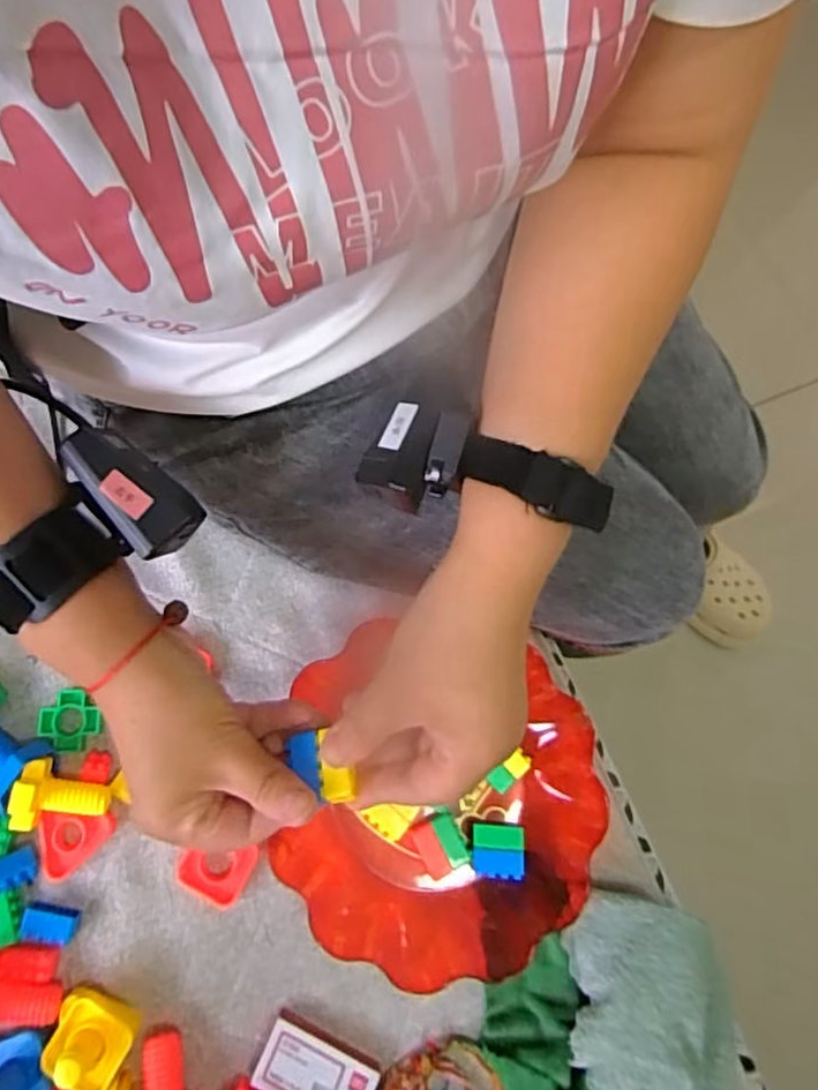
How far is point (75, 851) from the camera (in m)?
0.453
